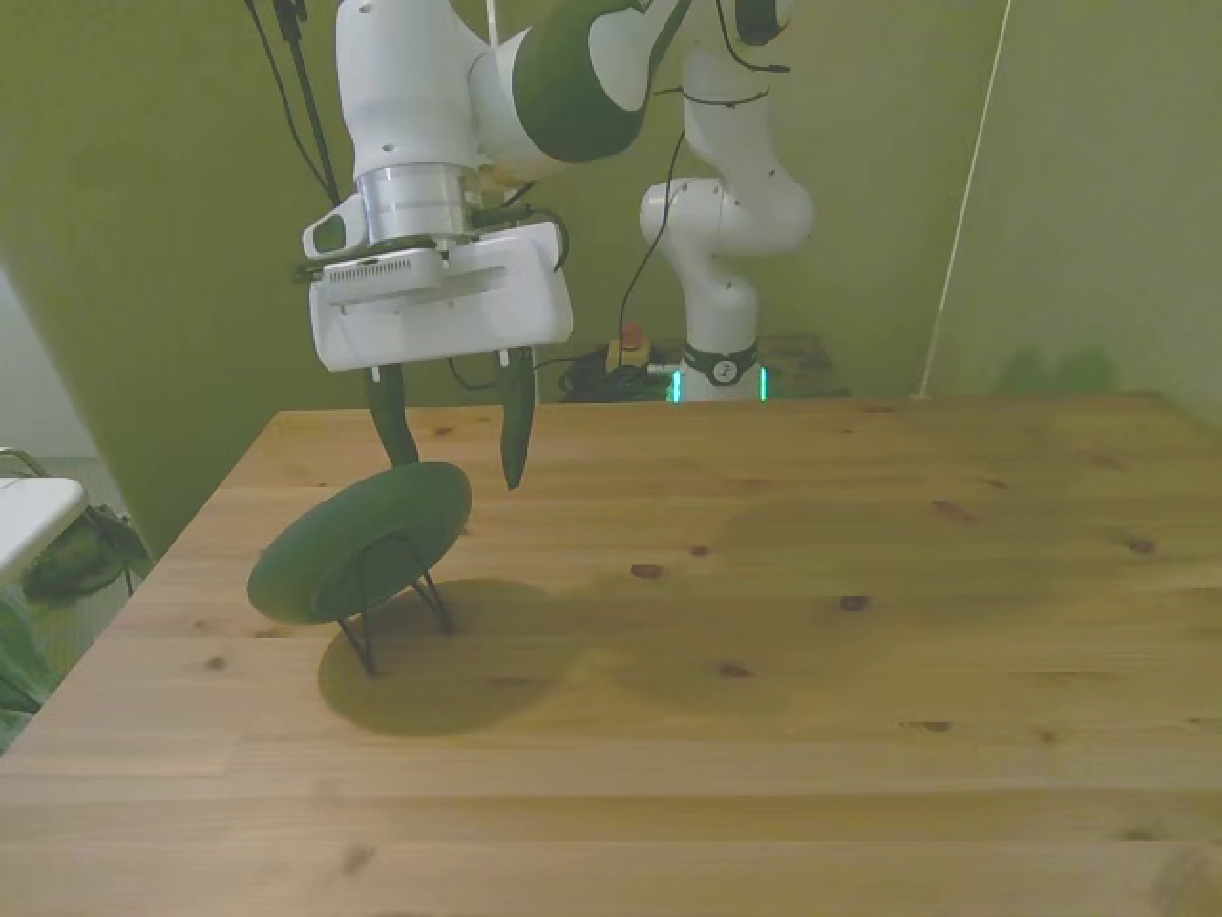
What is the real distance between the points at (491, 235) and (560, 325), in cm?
7.4
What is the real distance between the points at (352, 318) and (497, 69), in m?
0.201
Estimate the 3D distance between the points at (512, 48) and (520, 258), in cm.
14.6
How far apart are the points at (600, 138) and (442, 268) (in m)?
0.140
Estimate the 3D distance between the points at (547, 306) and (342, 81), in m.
0.200
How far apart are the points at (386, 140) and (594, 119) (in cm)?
13.7
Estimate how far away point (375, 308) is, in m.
0.534
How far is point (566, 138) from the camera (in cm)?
49.9
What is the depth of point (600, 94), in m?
0.483
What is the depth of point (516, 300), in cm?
49.6
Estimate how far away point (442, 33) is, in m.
0.490
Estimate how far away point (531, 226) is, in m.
0.499
